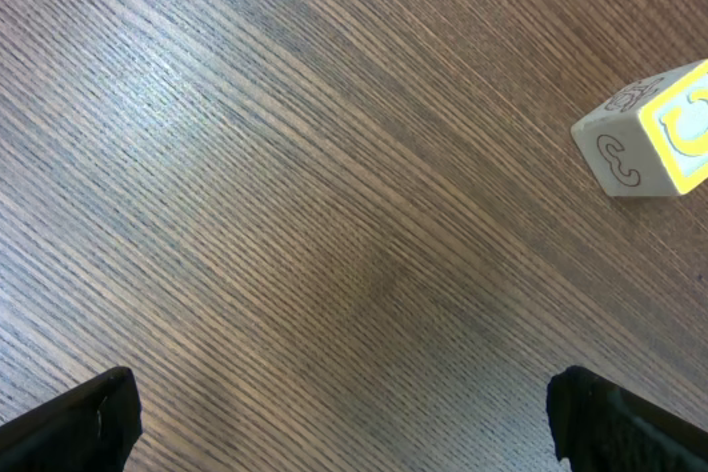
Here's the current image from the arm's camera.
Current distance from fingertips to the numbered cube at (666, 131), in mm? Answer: about 118 mm
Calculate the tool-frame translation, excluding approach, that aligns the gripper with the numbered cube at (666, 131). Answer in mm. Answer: right 93 mm and up 44 mm
